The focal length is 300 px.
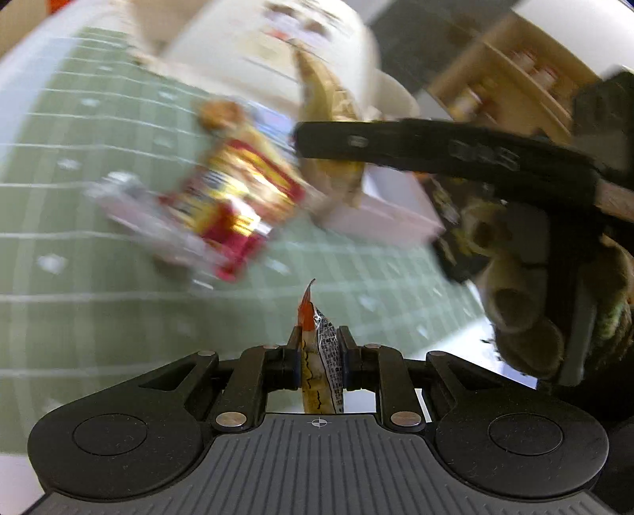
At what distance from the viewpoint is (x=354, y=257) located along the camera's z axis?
14.08 inches

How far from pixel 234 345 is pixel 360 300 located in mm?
160

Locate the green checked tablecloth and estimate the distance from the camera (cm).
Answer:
(99, 257), 16.6 cm

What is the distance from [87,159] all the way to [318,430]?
274mm

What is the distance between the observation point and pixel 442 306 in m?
0.439

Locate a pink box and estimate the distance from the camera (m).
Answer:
(388, 210), 0.348 m

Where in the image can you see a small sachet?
(308, 313)

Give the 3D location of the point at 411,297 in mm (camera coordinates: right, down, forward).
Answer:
(129, 49, 392)

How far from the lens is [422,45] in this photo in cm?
136.3

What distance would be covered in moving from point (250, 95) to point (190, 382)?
446 mm

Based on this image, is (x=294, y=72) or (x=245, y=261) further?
(x=294, y=72)

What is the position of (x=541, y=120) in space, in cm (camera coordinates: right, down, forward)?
(117.5, -74.5, 109.2)

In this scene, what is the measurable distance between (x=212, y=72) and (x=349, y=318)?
0.395 metres

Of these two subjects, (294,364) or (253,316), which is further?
(253,316)

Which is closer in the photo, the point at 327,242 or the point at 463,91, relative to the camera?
the point at 327,242

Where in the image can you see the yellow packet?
[329,103]

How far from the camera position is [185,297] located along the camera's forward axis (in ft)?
0.646

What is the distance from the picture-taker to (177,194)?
0.237m

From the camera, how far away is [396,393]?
0.232 feet

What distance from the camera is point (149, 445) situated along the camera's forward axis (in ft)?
0.151

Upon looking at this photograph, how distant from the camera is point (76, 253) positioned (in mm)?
155
